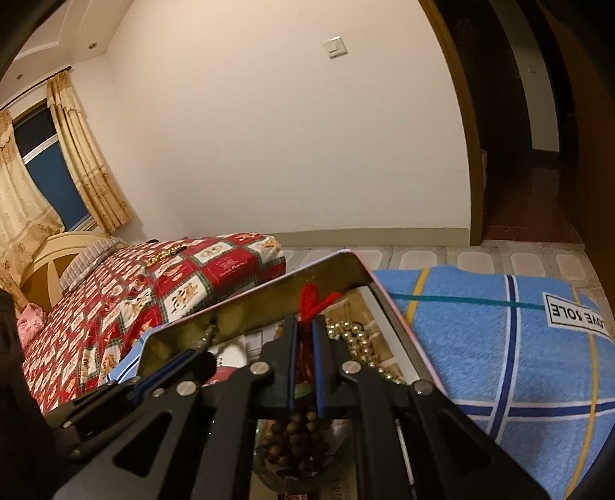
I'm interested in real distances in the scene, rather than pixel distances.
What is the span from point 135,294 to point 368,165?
1.047 meters

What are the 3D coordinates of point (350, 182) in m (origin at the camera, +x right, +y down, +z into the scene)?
(0.251, -0.404, 1.119)

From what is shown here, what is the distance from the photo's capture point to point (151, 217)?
75.43 inches

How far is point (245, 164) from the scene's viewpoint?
1.325 metres

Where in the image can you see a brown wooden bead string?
(296, 434)

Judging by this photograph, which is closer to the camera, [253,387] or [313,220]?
[253,387]

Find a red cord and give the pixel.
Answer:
(313, 300)

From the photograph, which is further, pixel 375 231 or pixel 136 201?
pixel 136 201

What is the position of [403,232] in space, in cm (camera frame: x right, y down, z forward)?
(54.9, -15.9, 116.1)

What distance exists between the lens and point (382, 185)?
41.37 inches

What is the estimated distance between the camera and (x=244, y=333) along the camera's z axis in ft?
0.650

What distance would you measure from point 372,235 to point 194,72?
58.63 inches

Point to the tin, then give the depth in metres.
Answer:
[345,277], 0.176 metres

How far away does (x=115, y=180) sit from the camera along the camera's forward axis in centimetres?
156.2

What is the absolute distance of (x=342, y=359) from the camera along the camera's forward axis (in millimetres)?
86

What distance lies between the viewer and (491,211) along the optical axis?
1102 millimetres

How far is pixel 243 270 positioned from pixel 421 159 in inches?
36.15

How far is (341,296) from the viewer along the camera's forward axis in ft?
0.611

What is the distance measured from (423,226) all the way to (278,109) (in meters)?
0.950

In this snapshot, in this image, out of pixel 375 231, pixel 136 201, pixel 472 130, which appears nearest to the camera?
pixel 472 130
